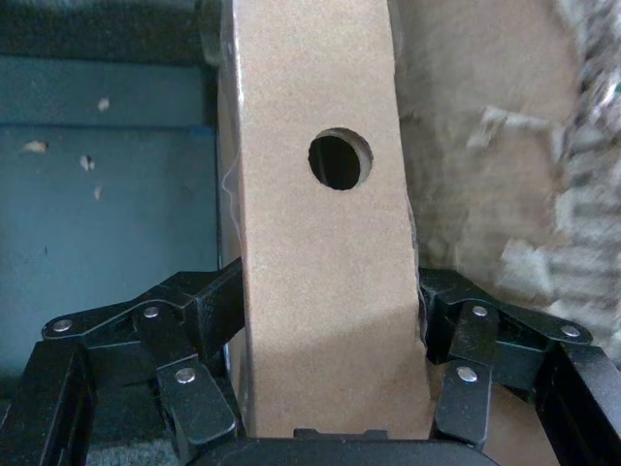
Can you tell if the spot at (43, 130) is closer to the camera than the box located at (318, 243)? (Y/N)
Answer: N
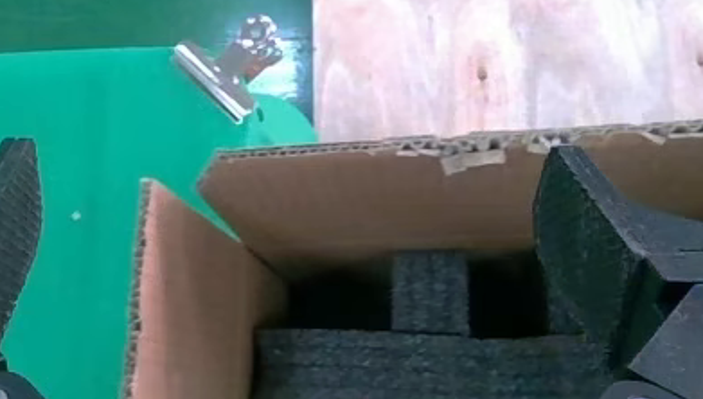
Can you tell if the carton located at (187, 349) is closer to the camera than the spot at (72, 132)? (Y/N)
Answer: Y
